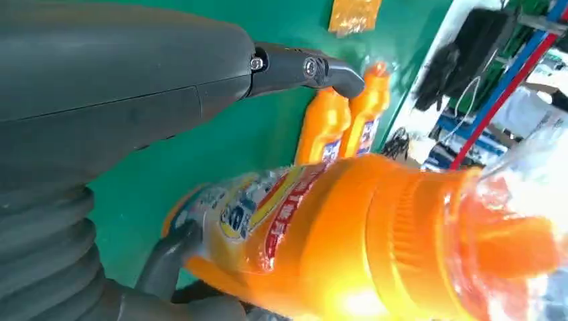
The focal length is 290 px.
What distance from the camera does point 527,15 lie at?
158.3 centimetres

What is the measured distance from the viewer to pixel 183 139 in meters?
0.338

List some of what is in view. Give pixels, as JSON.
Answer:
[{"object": "bottle", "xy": [322, 227]}]

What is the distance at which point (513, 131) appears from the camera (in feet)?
6.333

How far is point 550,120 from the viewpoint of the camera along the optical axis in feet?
5.867

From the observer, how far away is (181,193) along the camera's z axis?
1.266 ft

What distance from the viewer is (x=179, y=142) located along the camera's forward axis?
338 millimetres

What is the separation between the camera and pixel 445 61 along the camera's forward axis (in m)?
0.741
